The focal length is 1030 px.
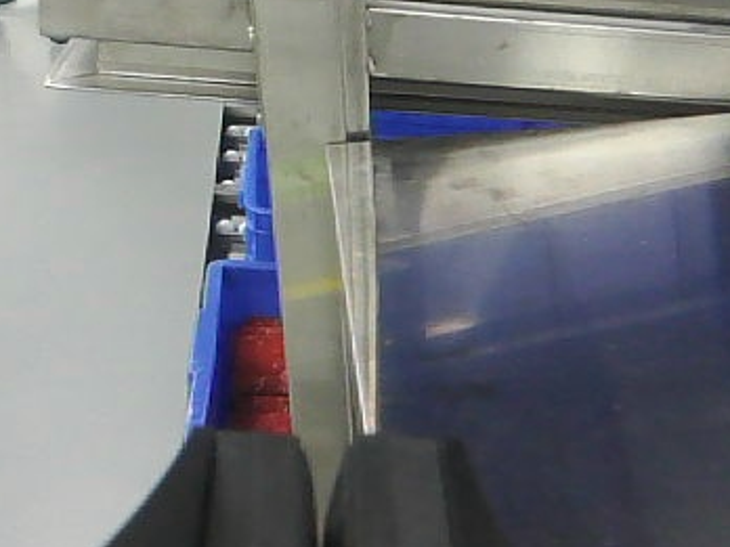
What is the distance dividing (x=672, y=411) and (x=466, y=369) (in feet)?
0.237

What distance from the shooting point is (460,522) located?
0.096m

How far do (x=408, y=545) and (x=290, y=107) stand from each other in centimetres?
49.5

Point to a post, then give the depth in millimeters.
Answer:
(301,32), 559 millimeters

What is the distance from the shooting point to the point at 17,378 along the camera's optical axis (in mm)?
1832

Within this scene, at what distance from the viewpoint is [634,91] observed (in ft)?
2.133

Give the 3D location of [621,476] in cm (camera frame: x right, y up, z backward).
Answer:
(8.0, -6.4, -33.1)

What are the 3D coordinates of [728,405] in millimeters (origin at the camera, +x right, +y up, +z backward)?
(125, -46, -370)

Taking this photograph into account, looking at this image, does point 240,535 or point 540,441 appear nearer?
point 240,535

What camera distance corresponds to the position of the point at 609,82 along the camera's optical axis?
645 millimetres

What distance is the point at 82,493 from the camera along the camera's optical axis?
156.6 centimetres

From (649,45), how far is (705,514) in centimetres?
39.1

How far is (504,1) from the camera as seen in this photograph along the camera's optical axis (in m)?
0.643

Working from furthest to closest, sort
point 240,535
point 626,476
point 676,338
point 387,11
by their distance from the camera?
point 387,11 → point 676,338 → point 626,476 → point 240,535

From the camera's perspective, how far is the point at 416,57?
0.622 m

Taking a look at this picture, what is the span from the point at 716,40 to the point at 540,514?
16.80 inches

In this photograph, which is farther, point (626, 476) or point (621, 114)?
point (621, 114)

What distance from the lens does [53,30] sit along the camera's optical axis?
62.2 cm
